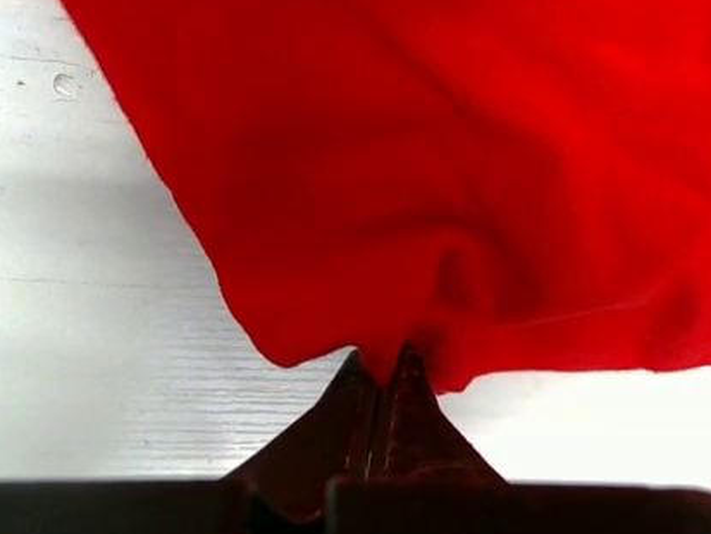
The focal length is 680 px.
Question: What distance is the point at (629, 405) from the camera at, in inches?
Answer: 7.1 in

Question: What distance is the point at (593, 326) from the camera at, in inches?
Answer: 5.7 in

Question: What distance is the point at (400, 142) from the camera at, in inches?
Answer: 4.6 in

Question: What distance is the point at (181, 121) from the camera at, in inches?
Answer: 4.5 in

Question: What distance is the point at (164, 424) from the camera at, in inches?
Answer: 6.8 in

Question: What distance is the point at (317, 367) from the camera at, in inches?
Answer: 6.3 in

